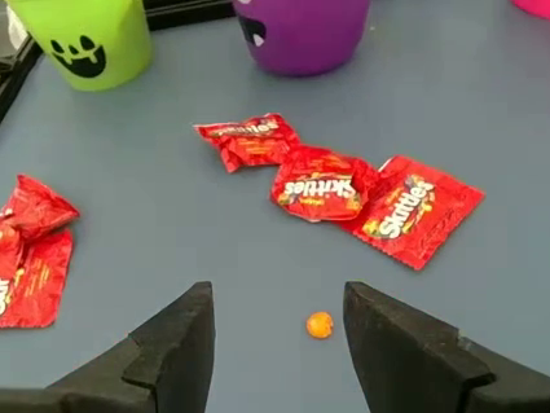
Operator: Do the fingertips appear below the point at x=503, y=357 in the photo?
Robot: No.
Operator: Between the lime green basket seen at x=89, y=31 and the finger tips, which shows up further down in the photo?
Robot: The finger tips are further down in the photo.
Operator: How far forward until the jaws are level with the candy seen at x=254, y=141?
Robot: It's 256 mm.
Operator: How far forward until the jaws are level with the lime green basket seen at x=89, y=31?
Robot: It's 370 mm.
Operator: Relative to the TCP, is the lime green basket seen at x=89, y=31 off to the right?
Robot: no
